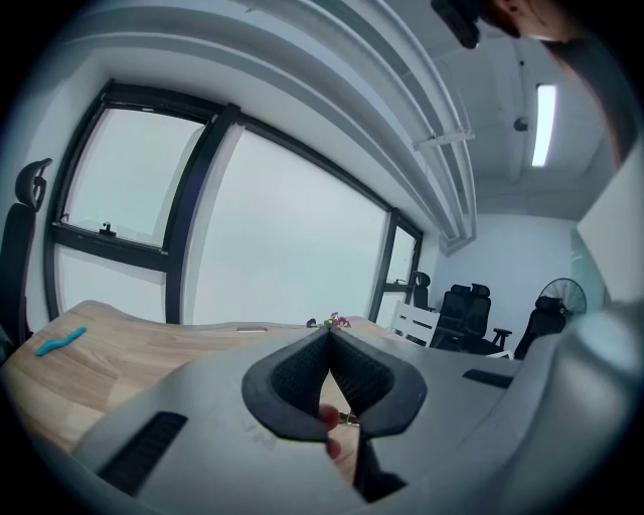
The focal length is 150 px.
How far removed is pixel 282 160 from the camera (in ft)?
2.88

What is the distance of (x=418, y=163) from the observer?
104.4 cm

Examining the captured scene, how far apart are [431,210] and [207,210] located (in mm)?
2237

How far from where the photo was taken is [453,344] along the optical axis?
140.2cm

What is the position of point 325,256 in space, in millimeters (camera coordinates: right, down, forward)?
(13, 13, 1165)

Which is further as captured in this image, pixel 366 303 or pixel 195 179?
pixel 366 303

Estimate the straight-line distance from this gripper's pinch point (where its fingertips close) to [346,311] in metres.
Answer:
1.38

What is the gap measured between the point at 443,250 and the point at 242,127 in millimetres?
3172

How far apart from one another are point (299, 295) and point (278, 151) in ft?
3.29

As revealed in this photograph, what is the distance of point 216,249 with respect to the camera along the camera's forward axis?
74.1 cm

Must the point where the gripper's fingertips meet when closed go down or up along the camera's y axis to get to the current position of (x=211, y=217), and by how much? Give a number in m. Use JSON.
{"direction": "up", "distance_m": 0.258}

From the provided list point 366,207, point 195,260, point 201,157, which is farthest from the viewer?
point 366,207

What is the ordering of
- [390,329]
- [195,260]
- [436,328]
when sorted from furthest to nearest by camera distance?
[390,329] > [436,328] > [195,260]

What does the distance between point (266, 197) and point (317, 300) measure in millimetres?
831

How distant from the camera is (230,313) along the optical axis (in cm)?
81.5

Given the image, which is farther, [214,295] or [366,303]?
[366,303]

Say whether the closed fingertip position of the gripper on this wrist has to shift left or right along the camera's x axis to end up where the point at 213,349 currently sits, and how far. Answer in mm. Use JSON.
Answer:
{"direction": "left", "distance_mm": 328}

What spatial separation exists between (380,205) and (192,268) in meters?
1.61

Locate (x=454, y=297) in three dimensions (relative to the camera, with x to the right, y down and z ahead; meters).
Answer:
(2.084, 0.672, 1.940)

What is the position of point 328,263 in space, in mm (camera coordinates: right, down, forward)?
(37, 61, 1190)

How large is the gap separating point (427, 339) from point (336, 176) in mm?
1424

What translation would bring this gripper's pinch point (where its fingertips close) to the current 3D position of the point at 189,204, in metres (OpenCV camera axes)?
(-0.626, -0.287, 0.436)

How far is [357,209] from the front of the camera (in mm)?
1308

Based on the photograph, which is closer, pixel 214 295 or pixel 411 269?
pixel 214 295

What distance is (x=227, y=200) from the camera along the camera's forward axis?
2.428 feet

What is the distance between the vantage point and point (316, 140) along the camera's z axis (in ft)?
2.71

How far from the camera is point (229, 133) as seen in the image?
63.6 cm
